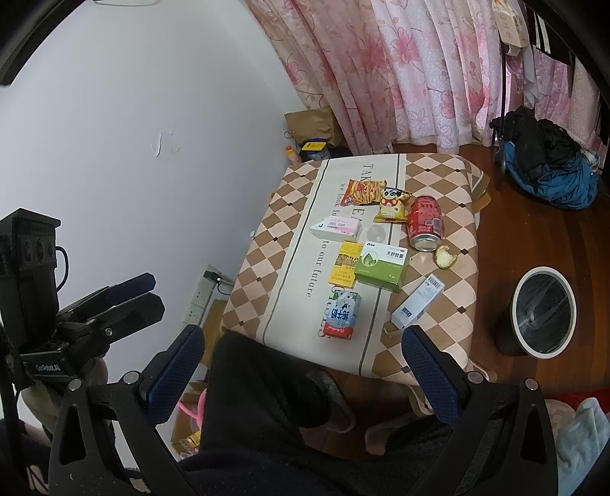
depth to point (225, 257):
100.9 cm
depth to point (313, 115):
115.3 cm
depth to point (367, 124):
100.1 cm
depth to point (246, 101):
97.8 cm
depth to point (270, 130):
116.5 cm
